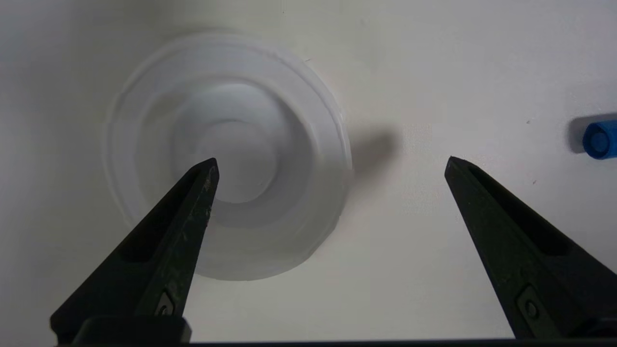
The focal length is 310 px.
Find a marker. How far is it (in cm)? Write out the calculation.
Pixel: (599, 140)
Edge pixels: (599, 121), (599, 159)
Size in the image = 159 - 121 = 38 px
Real size ~ 1.8 cm
Distance from the camera = focal length * real size / size in the image = 310 * 1.8 / 38 = 14.7 cm
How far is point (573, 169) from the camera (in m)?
0.15
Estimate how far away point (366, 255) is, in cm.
17.3
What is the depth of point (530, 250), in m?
0.08
